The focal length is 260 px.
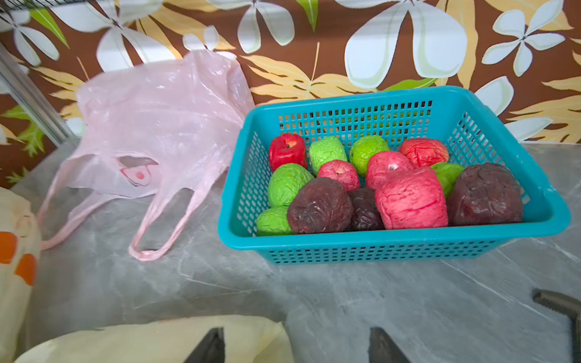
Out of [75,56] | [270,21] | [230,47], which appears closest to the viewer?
[270,21]

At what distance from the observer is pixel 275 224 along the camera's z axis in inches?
12.64

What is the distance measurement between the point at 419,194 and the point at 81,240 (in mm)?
517

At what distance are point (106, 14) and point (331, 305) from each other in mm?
594

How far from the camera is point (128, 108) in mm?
466

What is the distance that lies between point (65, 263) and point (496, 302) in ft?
1.986

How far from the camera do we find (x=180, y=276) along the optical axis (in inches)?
14.47

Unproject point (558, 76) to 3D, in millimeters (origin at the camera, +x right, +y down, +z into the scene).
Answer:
(417, -151, 406)

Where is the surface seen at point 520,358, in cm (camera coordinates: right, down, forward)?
(23.5, 16.9, 25.4)

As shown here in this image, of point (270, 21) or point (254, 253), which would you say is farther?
point (270, 21)

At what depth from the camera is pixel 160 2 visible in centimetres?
45.4

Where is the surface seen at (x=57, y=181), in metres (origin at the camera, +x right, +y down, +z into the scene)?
(-0.414, 0.001, 0.467)

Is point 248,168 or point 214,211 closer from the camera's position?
point 248,168

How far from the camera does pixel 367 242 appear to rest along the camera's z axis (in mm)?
249

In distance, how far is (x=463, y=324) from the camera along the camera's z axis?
281 millimetres

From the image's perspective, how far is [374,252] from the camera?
30.7 cm

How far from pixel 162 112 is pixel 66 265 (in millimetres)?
271

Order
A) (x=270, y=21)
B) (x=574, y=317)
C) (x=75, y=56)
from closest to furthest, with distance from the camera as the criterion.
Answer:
(x=574, y=317), (x=270, y=21), (x=75, y=56)

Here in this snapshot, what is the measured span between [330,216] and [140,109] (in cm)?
38.3

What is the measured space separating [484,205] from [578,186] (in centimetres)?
26.9

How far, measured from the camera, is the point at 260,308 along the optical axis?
322mm

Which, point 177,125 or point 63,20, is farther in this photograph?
point 63,20

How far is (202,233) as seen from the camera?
1.360ft
